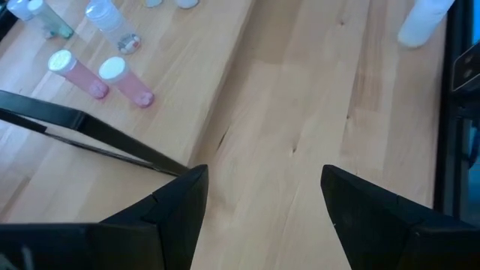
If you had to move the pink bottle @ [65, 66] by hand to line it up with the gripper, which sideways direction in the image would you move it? Right.
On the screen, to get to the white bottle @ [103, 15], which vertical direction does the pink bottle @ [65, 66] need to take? Up.
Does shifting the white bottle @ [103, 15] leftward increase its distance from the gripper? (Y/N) Y.
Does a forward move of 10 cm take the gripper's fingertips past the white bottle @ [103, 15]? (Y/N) N.
